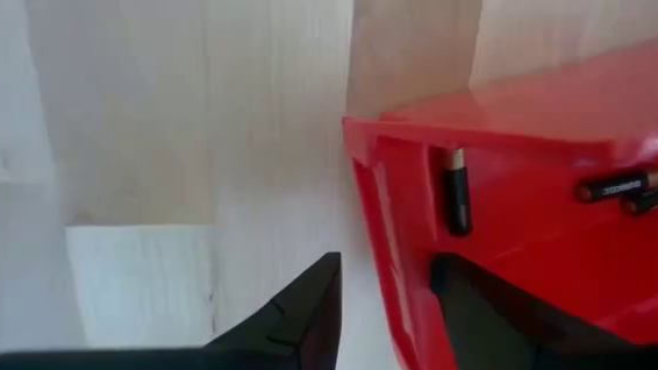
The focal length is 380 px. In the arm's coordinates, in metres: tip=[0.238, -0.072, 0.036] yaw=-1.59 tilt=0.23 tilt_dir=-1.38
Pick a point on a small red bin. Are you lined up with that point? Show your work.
Small red bin: at (657, 289)
Spot straight below the gripper: (392, 273)
Offset right in the picture ≈ 0.117 m
Offset up in the picture ≈ -0.026 m
Picture right, in the arm's axes = (cos(yaw), sin(yaw)) = (cos(-1.59), sin(-1.59)) = (-0.019, -1.000)
Picture up, in the arm's axes = (-sin(yaw), cos(yaw)) = (1.000, -0.019)
Move = offset right × picture right + offset up × picture up = 0.117 × (-0.019, -1.000) + (-0.026) × (1.000, -0.019) = (-0.028, -0.117) m
New position = tip + move = (0.238, -0.072) + (-0.028, -0.117) = (0.210, -0.189) m
Distance to move = √((-0.028)² + (-0.117)²) = 0.120 m
Lined up (within 0.02 m)? 0.120 ≥ 0.02, so no
